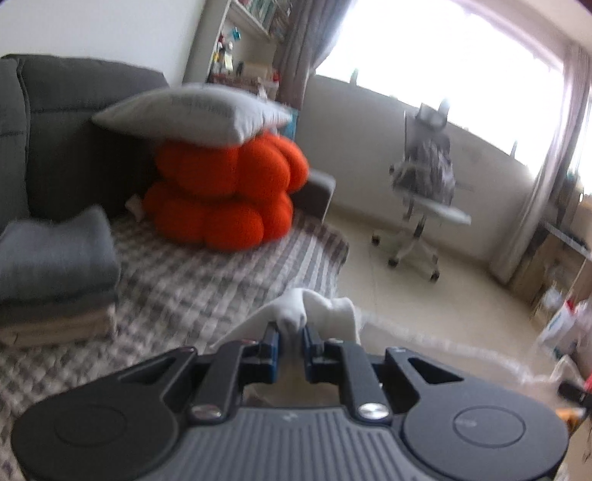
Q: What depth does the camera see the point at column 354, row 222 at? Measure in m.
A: 2.322 meters.
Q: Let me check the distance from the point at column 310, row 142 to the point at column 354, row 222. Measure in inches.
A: 29.4 inches.
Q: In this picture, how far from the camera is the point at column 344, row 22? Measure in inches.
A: 66.7 inches.
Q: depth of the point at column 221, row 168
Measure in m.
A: 0.543 meters.
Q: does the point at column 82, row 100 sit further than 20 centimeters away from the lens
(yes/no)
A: Yes.
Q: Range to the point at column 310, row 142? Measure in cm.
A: 224.2 centimeters.
